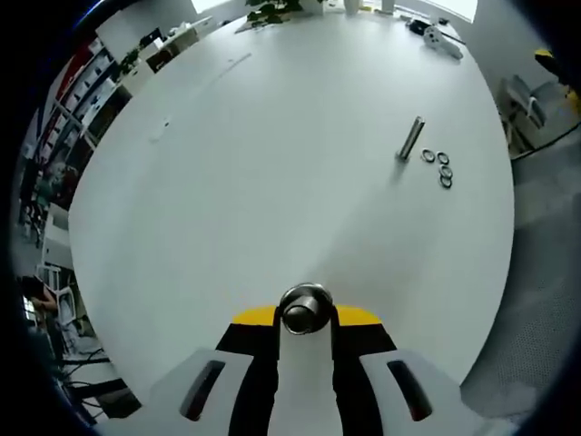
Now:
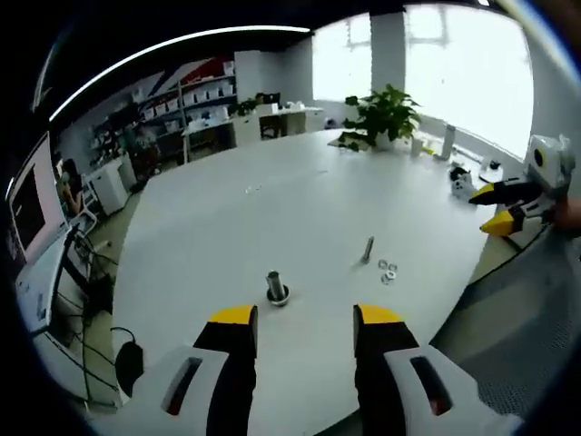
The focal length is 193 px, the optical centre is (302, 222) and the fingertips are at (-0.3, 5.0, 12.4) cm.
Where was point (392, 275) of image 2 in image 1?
[448, 170]
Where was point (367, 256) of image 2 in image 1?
[407, 151]
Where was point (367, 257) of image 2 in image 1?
[407, 153]
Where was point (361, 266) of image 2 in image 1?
[403, 169]
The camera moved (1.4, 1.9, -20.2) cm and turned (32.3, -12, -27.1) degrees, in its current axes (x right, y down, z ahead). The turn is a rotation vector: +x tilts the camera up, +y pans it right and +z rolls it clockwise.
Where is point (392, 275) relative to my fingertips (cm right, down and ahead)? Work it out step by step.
In image 1: (448, 170)
Lens distortion: too large to triangulate
Estimated depth: about 31.0 cm
Right of the camera: about 16.1 cm
Down from the camera: about 9.6 cm
From the fingertips = (right, down, depth) - fingertips = (16.1, 9.6, 31.0) - (-0.3, 5.0, 12.4) = (16.4, 4.6, 18.6) cm
Between the fingers? no
